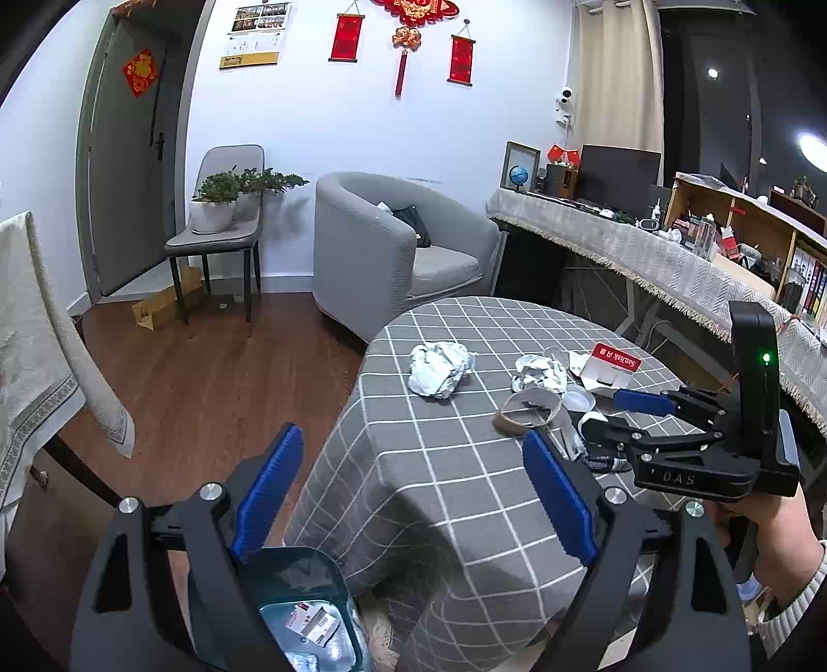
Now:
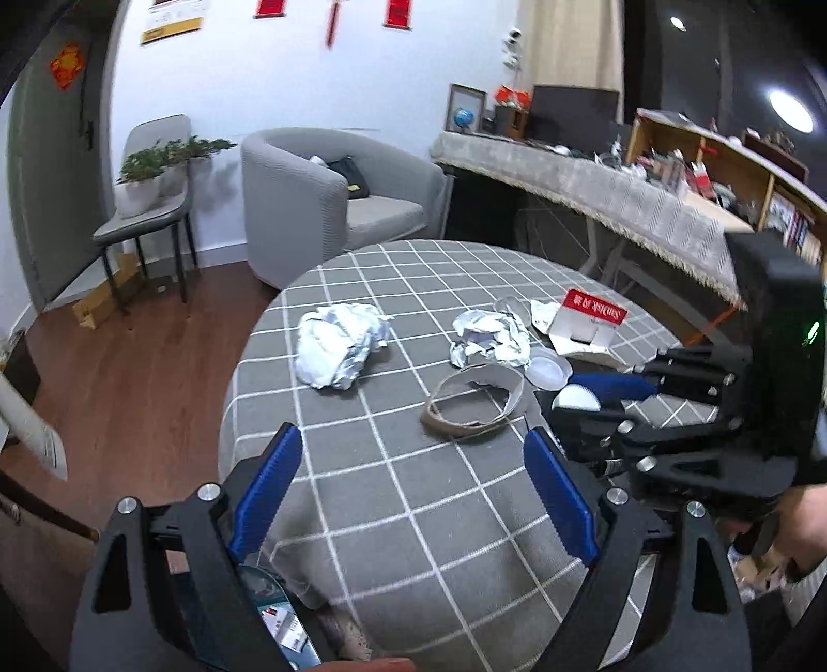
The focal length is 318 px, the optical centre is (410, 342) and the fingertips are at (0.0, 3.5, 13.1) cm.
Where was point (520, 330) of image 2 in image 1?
[561, 369]
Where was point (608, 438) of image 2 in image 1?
[622, 443]
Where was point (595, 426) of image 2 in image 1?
[615, 434]
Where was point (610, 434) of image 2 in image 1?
[625, 440]
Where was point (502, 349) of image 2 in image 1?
[548, 381]
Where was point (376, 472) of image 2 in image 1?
[465, 450]
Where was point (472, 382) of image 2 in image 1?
[526, 402]
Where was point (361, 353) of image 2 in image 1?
[457, 375]
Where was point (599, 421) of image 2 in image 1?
[618, 431]
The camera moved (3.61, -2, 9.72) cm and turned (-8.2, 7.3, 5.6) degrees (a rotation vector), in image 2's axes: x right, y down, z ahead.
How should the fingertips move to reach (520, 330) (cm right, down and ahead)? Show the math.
In image 1: (561, 369)
Lens distortion: too large to triangulate
Depth by eye ≈ 21.1 cm
Right of the camera ≈ 7.6 cm
Down from the camera ≈ -0.8 cm
Offset = (right, down, depth) - fingertips = (7.6, -0.8, 21.1) - (0.0, 3.5, 13.1) = (7.6, -4.3, 8.0) cm
If I closed now, would that point be between the fingertips? no
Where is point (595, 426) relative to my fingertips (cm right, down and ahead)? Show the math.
In image 1: (615, 434)
Lens distortion: significant, but it mostly cancels in the depth
With the camera's turn undone = (615, 434) rotated by (8.2, -7.3, -5.6) degrees = (563, 365)
Parallax in y = 365 - 426 = -61 px
Pixels from centre = 365 - 342 = 23 px
Depth = (focal length × move down - pixels from centre × move ahead) / parallax = (318 × (-2) - 23 × 9.72) / (-61) = (-636 - 223.56) / (-61) = -859.56 / (-61) = 14.1 cm
Right of the camera ≈ 9.6 cm
Down from the camera ≈ 4.4 cm
Offset = (right, down, depth) - fingertips = (9.6, 4.4, 14.1) - (0.0, 3.5, 13.1) = (9.6, 0.9, 1.0) cm
If I closed now, would that point be between the fingertips? no
